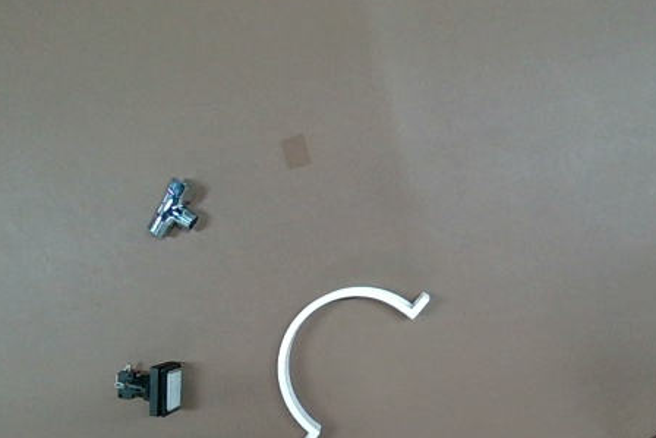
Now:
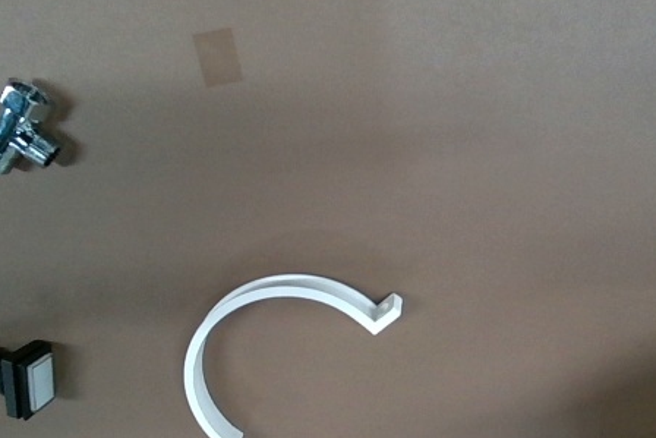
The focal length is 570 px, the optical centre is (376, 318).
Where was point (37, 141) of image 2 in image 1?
[185, 213]
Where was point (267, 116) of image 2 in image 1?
[327, 182]
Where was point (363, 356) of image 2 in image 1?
[406, 345]
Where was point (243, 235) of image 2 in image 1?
[316, 262]
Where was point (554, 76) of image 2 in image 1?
[504, 134]
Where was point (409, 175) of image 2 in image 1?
[422, 207]
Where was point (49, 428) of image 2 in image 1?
[178, 432]
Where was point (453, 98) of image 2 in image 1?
[443, 156]
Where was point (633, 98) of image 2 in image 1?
[558, 141]
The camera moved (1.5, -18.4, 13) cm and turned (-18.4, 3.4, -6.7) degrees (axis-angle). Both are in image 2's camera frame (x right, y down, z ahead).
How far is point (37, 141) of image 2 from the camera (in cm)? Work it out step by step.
Match in image 1: (185, 213)
Lens distortion: small
With the camera's turn undone = (185, 213) rotated by (18.4, -3.4, 6.7) degrees = (146, -30)
Shift in y = -30 - 141 = -171 px
Pixels from centre = -30 - 318 = -348 px
Depth = (focal length * move down - pixels from centre * move ahead) / shift = (570 * (-18.4) - (-348) * 13) / (-171) = (-10488 - (-4524)) / (-171) = -5964 / (-171) = 34.9 cm
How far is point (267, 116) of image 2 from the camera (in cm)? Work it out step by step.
Match in image 1: (327, 182)
Lens distortion: small
With the camera's turn undone = (327, 182) rotated by (18.4, -3.4, 6.7) degrees = (313, -45)
Shift in y = -45 - 116 = -161 px
Pixels from centre = -45 - 318 = -363 px
Depth = (focal length * move down - pixels from centre * move ahead) / shift = (570 * (-18.4) - (-363) * 13) / (-161) = (-10488 - (-4719)) / (-161) = -5769 / (-161) = 35.8 cm
